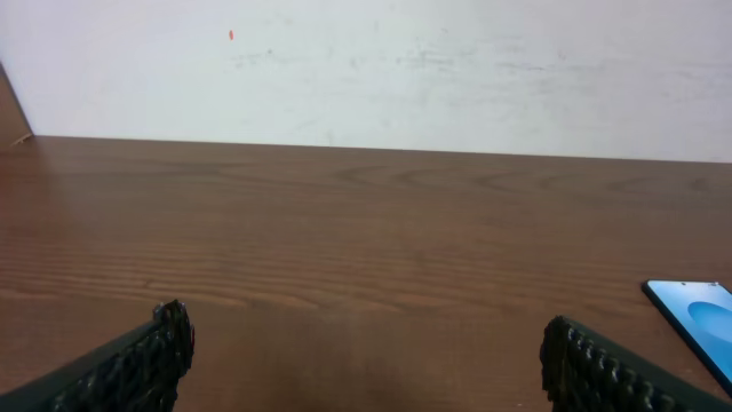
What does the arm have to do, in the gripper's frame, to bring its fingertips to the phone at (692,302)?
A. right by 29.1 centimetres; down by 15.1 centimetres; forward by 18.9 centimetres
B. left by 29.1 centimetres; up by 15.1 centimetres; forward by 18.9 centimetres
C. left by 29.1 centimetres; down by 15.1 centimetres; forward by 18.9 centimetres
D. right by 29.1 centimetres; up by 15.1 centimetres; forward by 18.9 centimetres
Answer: A
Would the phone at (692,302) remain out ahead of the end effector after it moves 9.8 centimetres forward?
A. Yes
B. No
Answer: A
